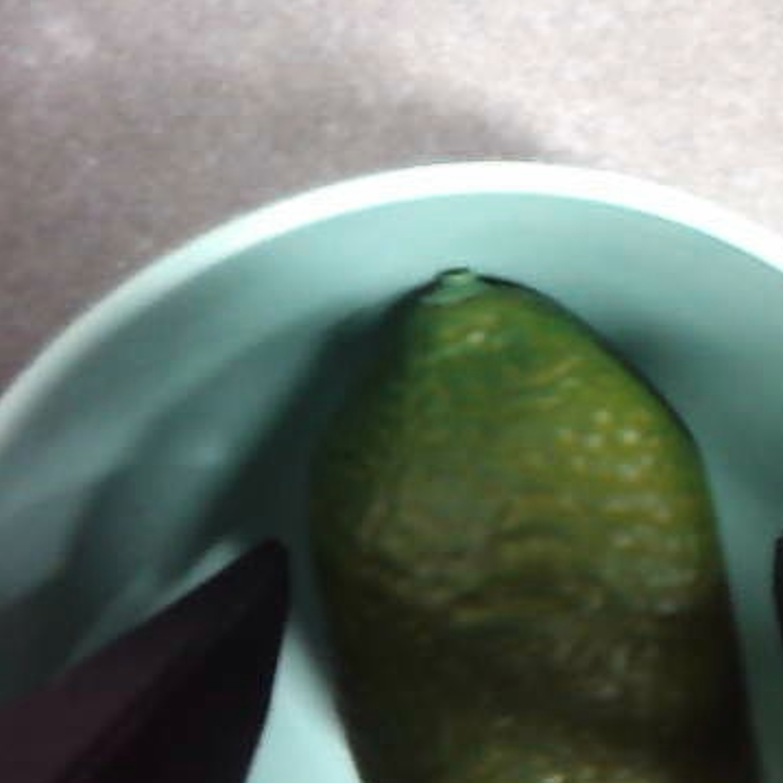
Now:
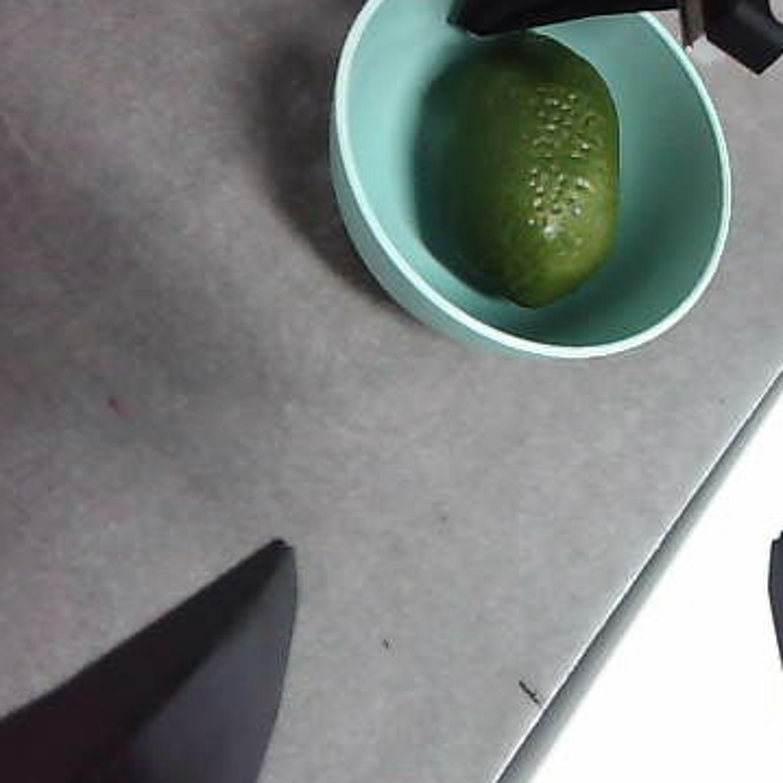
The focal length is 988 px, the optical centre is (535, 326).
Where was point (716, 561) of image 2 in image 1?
out of view
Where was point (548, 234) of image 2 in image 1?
out of view
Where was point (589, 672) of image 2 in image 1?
out of view
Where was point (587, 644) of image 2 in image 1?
out of view
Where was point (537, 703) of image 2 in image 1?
out of view
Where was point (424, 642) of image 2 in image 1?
out of view
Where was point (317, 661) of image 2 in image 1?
out of view
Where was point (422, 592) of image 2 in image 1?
out of view
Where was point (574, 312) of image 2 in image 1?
out of view
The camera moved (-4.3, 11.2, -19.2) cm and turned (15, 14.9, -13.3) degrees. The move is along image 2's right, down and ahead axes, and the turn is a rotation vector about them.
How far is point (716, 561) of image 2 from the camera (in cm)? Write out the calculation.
Match in image 1: out of view, so can't triangulate
Estimated depth ≈ 32.9 cm
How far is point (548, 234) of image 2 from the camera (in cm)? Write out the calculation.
Match in image 1: out of view, so can't triangulate
Estimated depth ≈ 28.3 cm
